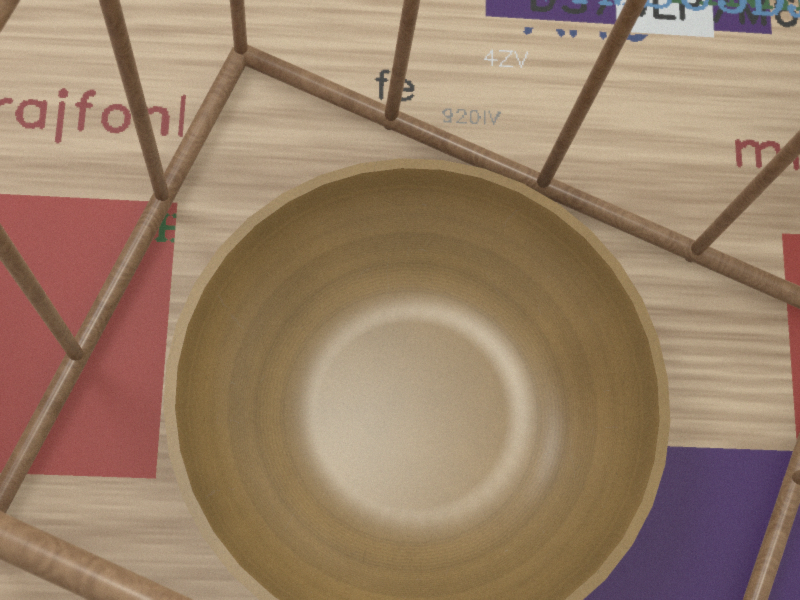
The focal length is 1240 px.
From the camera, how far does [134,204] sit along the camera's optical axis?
372 mm

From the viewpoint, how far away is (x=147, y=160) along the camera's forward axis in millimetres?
337

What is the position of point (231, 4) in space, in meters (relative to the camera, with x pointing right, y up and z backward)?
(-0.048, 0.084, -0.354)

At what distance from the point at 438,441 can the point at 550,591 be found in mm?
54

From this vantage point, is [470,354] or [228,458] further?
[470,354]

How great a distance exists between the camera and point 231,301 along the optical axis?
0.34 meters

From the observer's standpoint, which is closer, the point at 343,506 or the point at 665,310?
the point at 343,506

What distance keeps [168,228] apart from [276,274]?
4.1 centimetres

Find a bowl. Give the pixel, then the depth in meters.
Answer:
(416,393), 0.358 meters

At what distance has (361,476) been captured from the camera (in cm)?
35.0

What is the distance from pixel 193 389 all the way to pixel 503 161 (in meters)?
0.12

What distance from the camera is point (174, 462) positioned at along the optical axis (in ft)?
1.05

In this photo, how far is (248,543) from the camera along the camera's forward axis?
0.33 m

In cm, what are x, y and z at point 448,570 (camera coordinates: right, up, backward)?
(1.3, -7.4, -34.1)

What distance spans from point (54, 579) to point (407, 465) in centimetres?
17.8

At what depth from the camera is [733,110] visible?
1.306 feet

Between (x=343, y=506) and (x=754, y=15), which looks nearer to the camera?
(x=343, y=506)

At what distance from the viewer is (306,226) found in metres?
0.35
